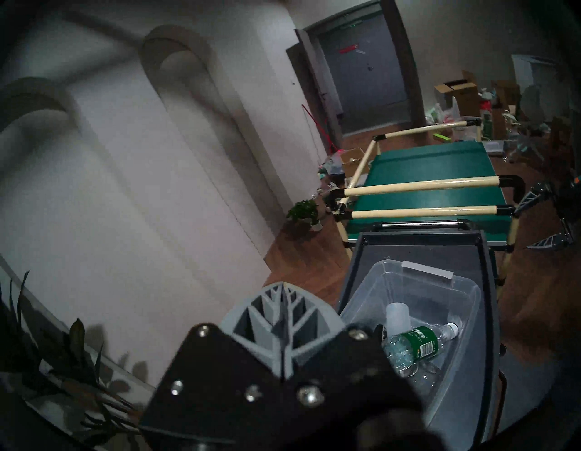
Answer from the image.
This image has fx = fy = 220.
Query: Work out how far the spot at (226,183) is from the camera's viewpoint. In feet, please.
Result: 7.1
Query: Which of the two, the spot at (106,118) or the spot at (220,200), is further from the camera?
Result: spot at (220,200)
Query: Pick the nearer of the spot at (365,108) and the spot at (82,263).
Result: spot at (82,263)
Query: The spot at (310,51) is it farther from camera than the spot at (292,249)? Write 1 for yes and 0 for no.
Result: 1
